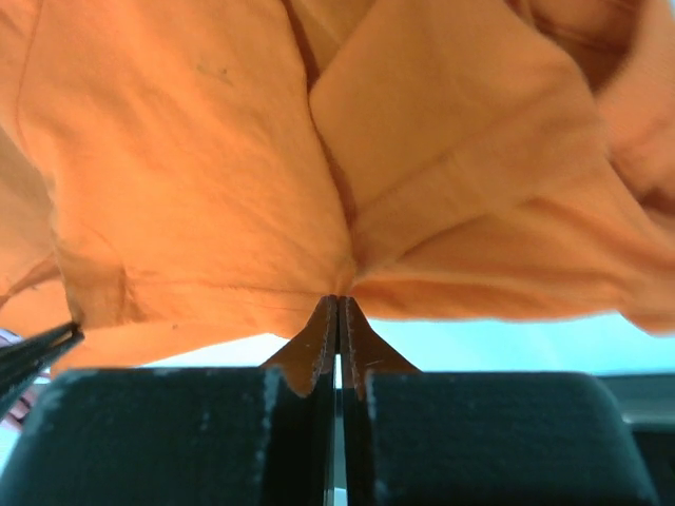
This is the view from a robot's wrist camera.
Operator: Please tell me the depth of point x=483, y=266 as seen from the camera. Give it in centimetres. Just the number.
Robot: 14.2
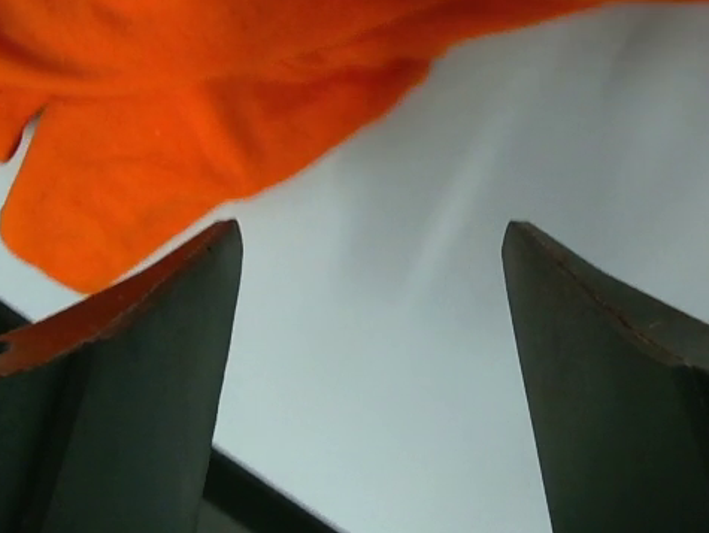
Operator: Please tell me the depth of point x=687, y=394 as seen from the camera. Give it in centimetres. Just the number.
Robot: 6.8
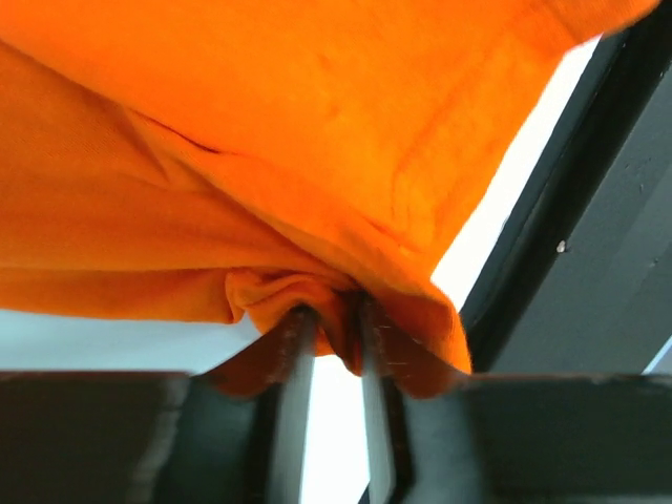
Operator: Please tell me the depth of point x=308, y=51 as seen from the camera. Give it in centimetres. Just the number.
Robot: 11.3
